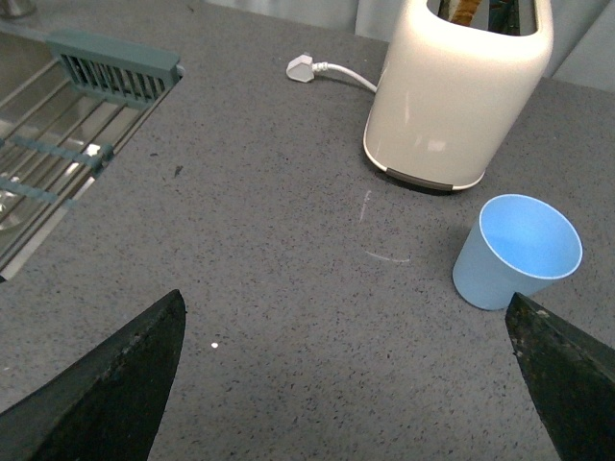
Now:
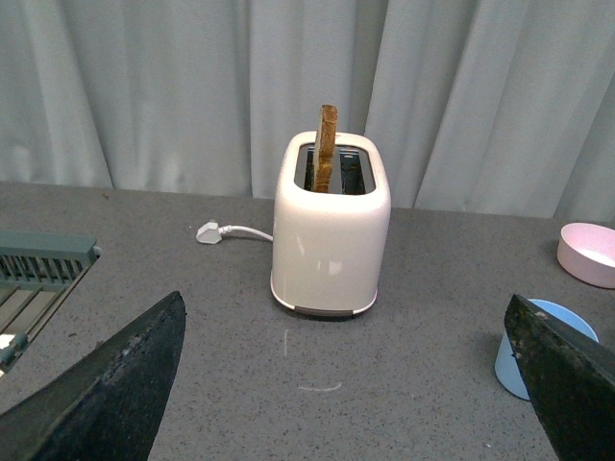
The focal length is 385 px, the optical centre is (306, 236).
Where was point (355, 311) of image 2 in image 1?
[454, 187]
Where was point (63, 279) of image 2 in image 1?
[146, 98]
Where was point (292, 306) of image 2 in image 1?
[384, 167]
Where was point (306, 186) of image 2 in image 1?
[440, 15]
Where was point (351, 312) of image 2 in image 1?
[449, 187]
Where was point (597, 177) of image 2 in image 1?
out of view
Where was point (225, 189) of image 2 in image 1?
[324, 19]
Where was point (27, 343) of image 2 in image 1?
[113, 155]
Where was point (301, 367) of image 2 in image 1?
[382, 234]
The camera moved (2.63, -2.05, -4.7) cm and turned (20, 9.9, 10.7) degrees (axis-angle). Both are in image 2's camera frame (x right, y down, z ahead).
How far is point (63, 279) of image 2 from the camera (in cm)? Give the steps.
Match in image 1: (146, 98)
Lens distortion: small
Without the rotation = (146, 98) rotated by (-20, -9.9, -10.7) degrees = (60, 271)
Parallax in y = 271 - 279 = -8 px, too small to triangulate
Depth: about 58.7 cm
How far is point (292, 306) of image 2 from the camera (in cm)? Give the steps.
Match in image 1: (384, 167)
Lens distortion: small
Without the rotation = (384, 167) rotated by (-20, -9.9, -10.7) degrees = (315, 295)
Parallax in x = 315 - 292 = 23 px
Pixels from centre = 315 - 306 = 9 px
Depth = (focal length * move right - pixels from centre * move ahead) / parallax = (385 * 2.63 - 9 * (-4.7)) / 23 = (1012.55 - (-42.3)) / 23 = 1054.85 / 23 = 45.9 cm
